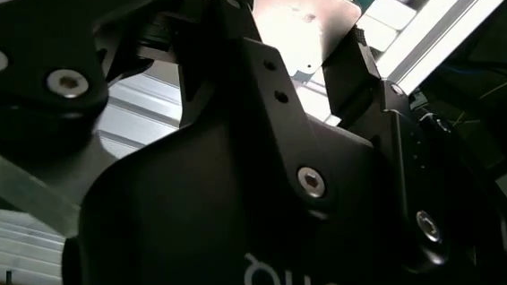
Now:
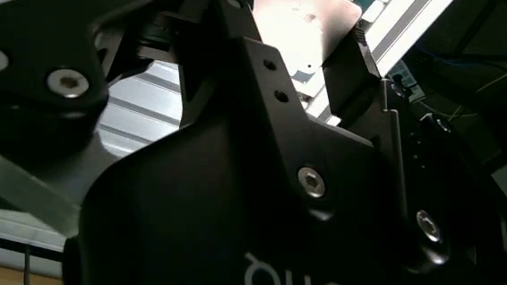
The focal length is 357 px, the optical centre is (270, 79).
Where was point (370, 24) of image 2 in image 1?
[382, 53]
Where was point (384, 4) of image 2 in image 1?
[398, 31]
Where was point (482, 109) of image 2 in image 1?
[485, 116]
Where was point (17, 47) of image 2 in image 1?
on the gripper
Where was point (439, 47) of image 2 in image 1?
hidden
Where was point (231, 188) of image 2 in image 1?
on the gripper
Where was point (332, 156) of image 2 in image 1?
on the gripper
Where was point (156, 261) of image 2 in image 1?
on the gripper
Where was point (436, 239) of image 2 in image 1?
on the gripper
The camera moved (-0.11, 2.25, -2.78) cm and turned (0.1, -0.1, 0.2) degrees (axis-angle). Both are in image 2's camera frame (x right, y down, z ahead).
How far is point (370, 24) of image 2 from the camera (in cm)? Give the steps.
Same point in image 1: (382, 53)
Lens distortion: small
With the camera's turn undone = (382, 53) rotated by (-0.1, 0.1, -0.2) degrees = (383, 53)
Parallax in y = 53 − 24 = 29 px
Pixels from centre = 53 − 79 = -26 px
Depth = (focal length × move down − pixels from centre × move ahead) ÷ parallax = (357 × 2.25 − (-26) × (-2.78)) ÷ 29 = (803.25 − 72.28) ÷ 29 = 730.97 ÷ 29 = 25.2 cm
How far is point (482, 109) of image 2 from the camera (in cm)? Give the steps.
Same point in image 1: (485, 116)
Lens distortion: small
With the camera's turn undone = (485, 116) rotated by (-0.1, 0.1, -0.2) degrees = (486, 116)
Parallax in y = 116 − 109 = 7 px, too small to triangulate
Depth ≈ 132.1 cm
